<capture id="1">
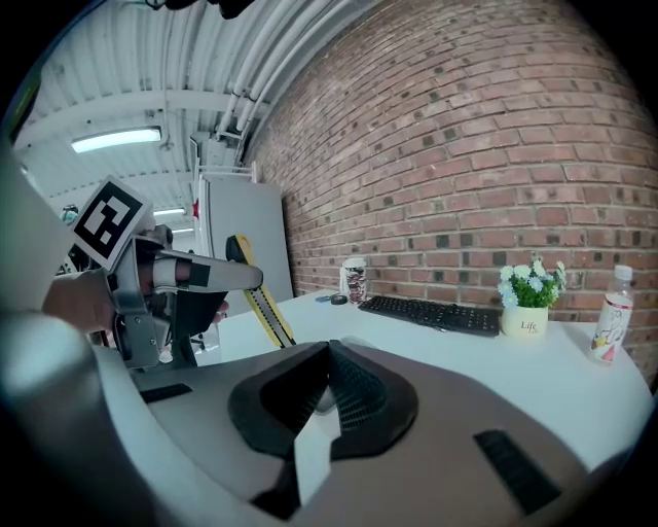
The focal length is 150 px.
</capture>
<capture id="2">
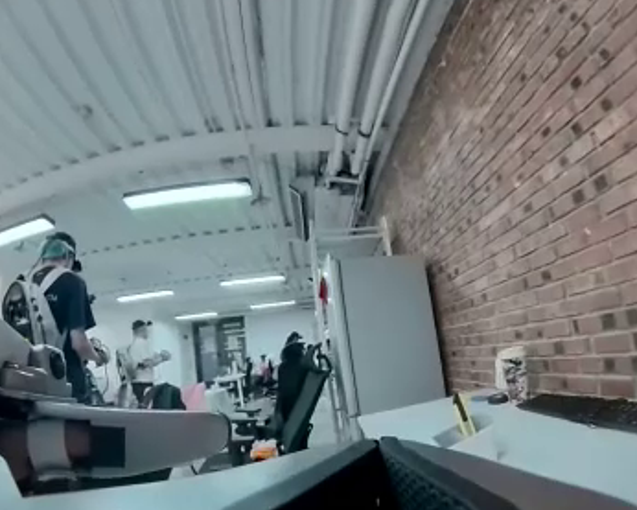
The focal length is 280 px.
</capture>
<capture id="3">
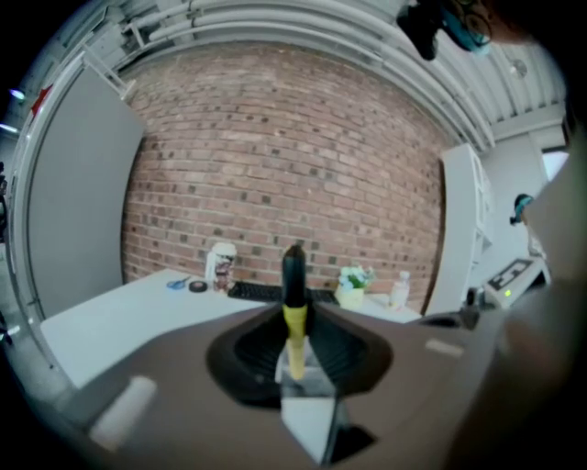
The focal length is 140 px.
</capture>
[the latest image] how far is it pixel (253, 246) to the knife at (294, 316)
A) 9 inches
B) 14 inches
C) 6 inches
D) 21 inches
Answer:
D
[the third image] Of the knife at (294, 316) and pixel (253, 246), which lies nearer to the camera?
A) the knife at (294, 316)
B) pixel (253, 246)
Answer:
A
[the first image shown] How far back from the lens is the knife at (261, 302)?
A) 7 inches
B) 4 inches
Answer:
A
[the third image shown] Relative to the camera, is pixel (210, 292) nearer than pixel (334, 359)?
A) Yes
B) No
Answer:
B
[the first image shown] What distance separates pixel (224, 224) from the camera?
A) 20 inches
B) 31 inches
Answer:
B
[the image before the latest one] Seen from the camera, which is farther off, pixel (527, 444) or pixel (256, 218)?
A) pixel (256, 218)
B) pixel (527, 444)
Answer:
A
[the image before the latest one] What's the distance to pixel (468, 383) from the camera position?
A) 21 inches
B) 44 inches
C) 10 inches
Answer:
B
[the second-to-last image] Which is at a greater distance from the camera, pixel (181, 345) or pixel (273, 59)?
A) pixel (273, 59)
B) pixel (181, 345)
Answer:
B
